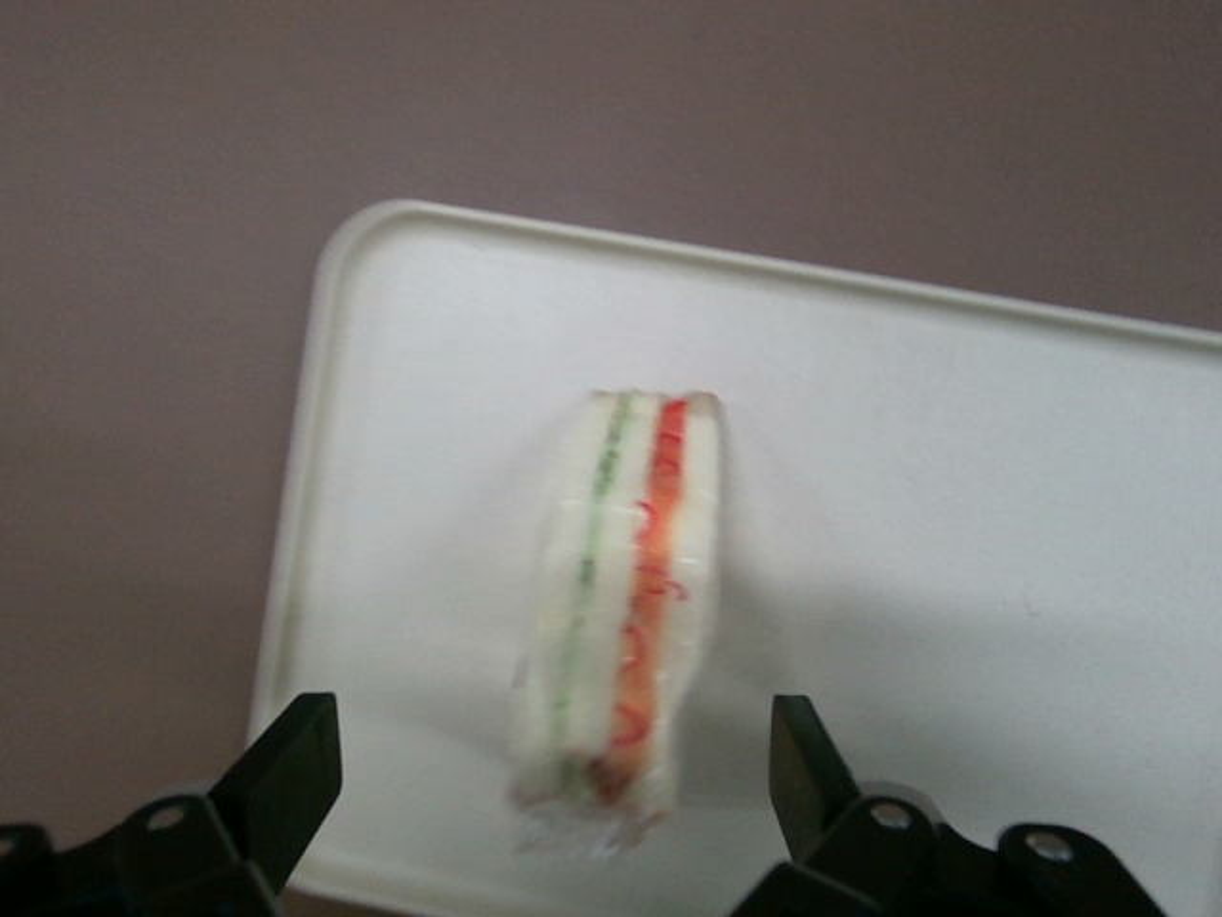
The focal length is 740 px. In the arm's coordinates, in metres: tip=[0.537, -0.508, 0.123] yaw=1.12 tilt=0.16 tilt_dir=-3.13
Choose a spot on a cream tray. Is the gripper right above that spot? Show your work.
Cream tray: pixel (955, 518)
Going straight down, the gripper lands at: (583, 652)
Gap right in the image ≈ 0.130 m
Gap up in the image ≈ 0.031 m
Image right, in the arm's axes = (cos(yaw), sin(yaw)) = (cos(1.12), sin(1.12)) = (0.436, 0.900)
Image up, in the arm's axes = (-sin(yaw), cos(yaw)) = (-0.900, 0.436)
Move = gap right × image right + gap up × image up = 0.130 × (0.436, 0.900) + 0.031 × (-0.900, 0.436) = (0.029, 0.131) m
Target = tip + move = (0.537, -0.508) + (0.029, 0.131) = (0.566, -0.377) m
Length of the move = √(0.029² + 0.131²) = 0.134 m
Lined up (within 0.02 m)? 0.134 ≥ 0.02, so no
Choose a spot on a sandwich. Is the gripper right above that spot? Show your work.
Sandwich: pixel (621, 602)
Going straight down, the gripper lands at: (583, 652)
Gap right in the image ≈ 0.010 m
Gap up in the image ≈ 0.012 m
Image right, in the arm's axes = (cos(yaw), sin(yaw)) = (cos(1.12), sin(1.12)) = (0.436, 0.900)
Image up, in the arm's axes = (-sin(yaw), cos(yaw)) = (-0.900, 0.436)
Move = gap right × image right + gap up × image up = 0.010 × (0.436, 0.900) + 0.012 × (-0.900, 0.436) = (-0.006, 0.014) m
Target = tip + move = (0.537, -0.508) + (-0.006, 0.014) = (0.531, -0.494) m
Length of the move = √((-0.006)² + 0.014²) = 0.015 m
Lined up (within 0.02 m)? 0.015 < 0.02, so yes
